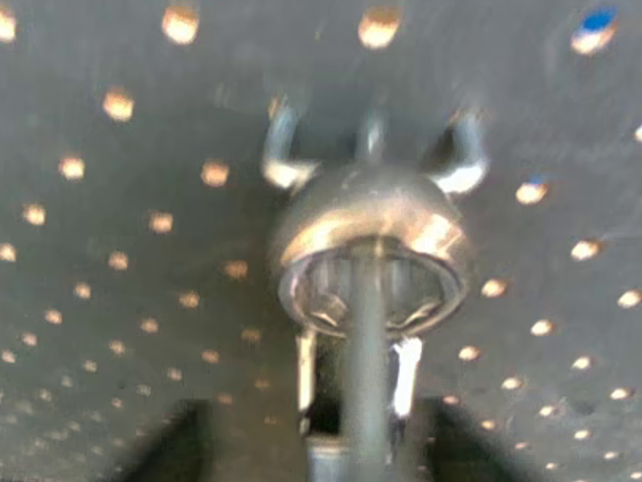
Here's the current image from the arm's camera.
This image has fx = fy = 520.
Question: Which vertical rule-of-thirds line is the pegboard at <45, 194> farther from: left or right?
Options: right | left
Answer: right

Question: If you spun the picture half a turn, which of the wrench at <365, 265> or the hook at <282, 154> would sit higher in the frame?
Options: the hook | the wrench
Answer: the wrench

Question: Would the pegboard at <45, 194> be on the left or right hand side of a person facing the camera head-on?
Options: right | left
Answer: right

